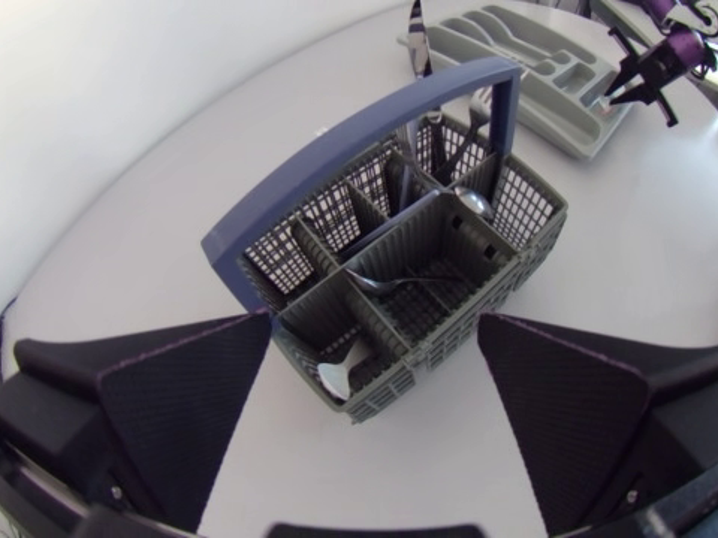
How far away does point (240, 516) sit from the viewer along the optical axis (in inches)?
10.08

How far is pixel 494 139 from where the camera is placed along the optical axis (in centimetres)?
23.5

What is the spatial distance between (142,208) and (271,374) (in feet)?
1.157

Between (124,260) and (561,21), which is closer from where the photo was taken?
(124,260)

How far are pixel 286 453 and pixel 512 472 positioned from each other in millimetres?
207

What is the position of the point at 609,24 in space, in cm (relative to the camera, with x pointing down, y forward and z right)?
(-86.5, 72.2, 90.0)

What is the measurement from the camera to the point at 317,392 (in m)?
0.190

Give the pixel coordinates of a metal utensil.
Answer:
[412,281]

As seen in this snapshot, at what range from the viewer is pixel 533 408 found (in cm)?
7.3

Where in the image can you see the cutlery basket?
(509, 202)

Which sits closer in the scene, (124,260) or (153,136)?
(124,260)

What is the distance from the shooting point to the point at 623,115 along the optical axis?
0.358 metres

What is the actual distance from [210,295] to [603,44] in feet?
3.044

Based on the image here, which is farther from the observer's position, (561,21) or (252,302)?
(561,21)

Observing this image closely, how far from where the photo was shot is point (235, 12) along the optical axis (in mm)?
456

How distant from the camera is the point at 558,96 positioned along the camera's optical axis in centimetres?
38.0

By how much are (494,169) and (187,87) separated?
1.829ft

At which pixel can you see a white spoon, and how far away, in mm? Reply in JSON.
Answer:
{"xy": [332, 380], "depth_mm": 194}

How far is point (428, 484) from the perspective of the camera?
0.826 ft

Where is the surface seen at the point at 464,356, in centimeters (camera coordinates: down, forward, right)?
(8.2, 29.7, 9.7)
